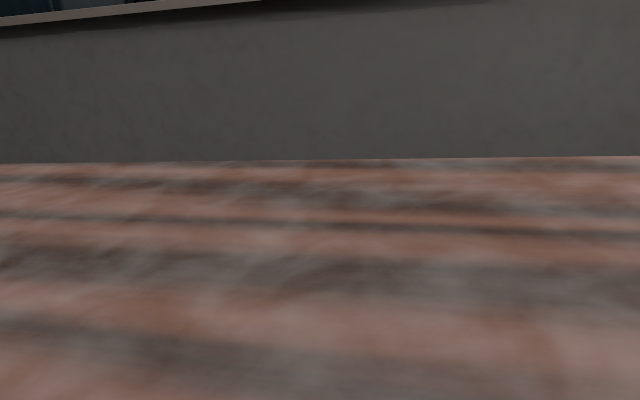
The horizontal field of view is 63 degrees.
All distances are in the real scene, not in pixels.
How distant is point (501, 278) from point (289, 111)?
7.088ft

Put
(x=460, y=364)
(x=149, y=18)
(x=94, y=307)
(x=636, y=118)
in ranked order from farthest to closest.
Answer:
(x=149, y=18), (x=636, y=118), (x=94, y=307), (x=460, y=364)

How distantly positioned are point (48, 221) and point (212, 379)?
19.6 cm

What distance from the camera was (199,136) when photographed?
8.127 ft

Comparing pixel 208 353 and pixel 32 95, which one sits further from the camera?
pixel 32 95

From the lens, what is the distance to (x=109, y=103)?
99.67 inches

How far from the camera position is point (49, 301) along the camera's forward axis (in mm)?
223

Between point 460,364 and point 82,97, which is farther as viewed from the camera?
point 82,97

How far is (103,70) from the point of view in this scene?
2470 millimetres

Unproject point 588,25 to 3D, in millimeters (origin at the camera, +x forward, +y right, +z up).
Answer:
(1898, 972, 632)

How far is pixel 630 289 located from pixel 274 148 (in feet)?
7.38

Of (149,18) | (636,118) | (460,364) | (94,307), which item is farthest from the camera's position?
(149,18)

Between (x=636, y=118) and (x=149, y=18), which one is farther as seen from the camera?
(x=149, y=18)

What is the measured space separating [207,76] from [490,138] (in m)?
1.25

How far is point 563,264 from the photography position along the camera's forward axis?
211mm

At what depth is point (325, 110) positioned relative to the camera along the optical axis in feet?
7.45

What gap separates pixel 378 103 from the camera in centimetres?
220.1

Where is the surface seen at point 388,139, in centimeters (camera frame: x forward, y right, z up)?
(225.1, 29.4, 26.0)

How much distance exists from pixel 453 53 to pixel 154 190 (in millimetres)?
1905

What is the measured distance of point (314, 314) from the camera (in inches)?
7.70

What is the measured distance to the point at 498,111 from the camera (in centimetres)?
209.2

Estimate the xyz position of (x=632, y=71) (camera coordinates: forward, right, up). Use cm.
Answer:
(191.9, 114.4, 47.0)

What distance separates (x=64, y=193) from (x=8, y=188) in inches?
2.23
